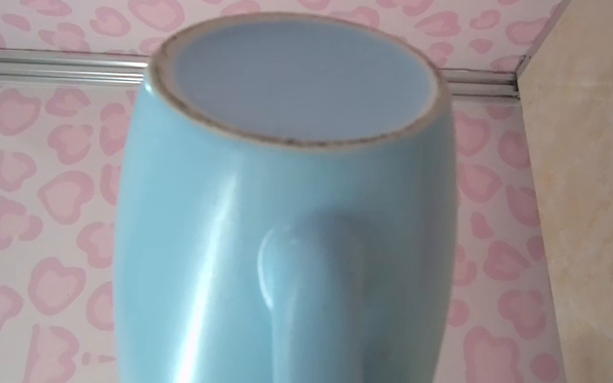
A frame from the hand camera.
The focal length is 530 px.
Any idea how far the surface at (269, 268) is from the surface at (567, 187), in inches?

Around 23.4 inches

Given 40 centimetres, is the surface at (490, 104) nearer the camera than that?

No

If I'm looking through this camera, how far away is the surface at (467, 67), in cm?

Around 77.8 centimetres

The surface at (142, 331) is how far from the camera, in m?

Around 0.107 metres

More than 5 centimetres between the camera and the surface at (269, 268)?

Yes

